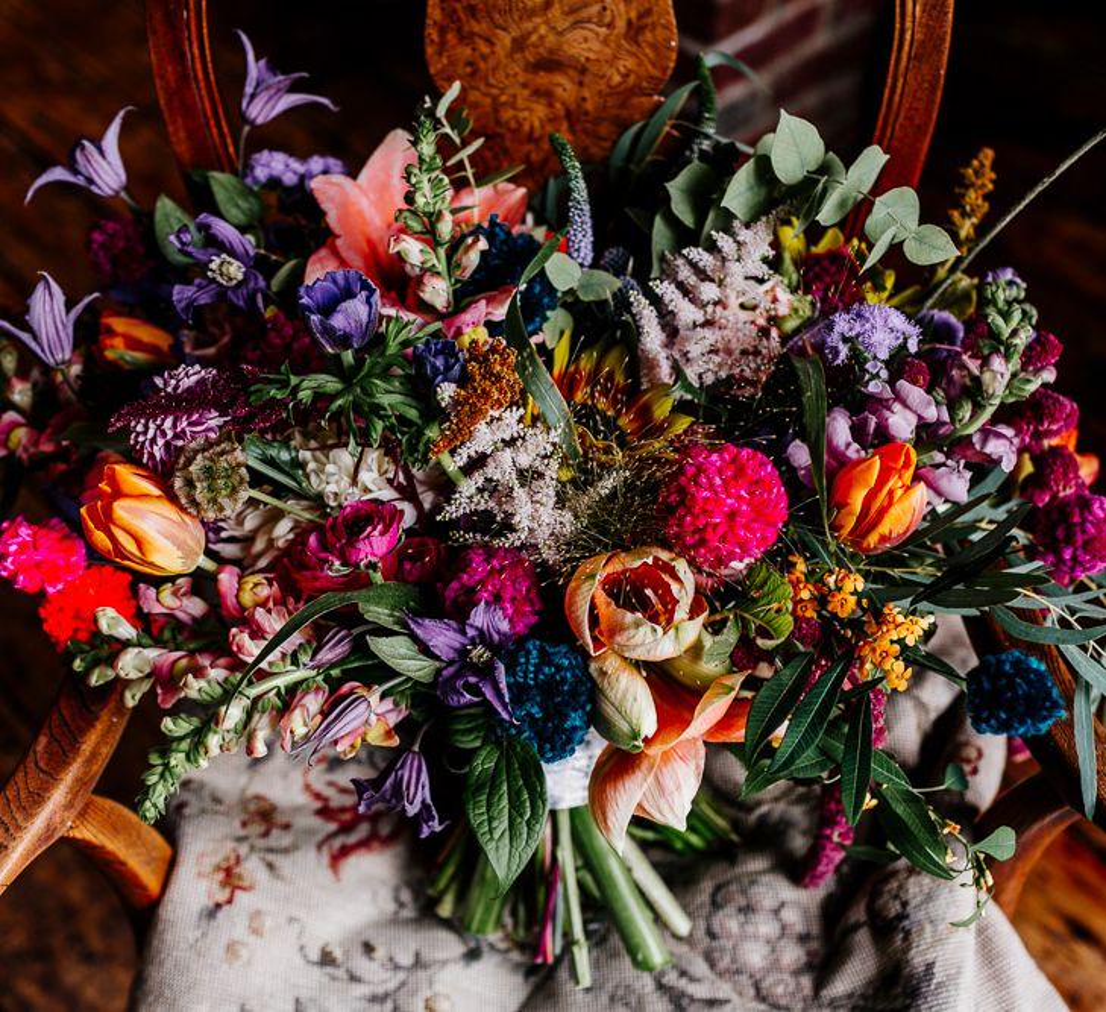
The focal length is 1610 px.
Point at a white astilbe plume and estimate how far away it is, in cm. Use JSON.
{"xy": [715, 313], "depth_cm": 69.1}
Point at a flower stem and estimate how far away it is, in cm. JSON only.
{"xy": [572, 900], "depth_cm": 83.3}
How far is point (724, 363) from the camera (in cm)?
69.1
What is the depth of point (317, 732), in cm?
66.4
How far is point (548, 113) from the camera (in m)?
0.832
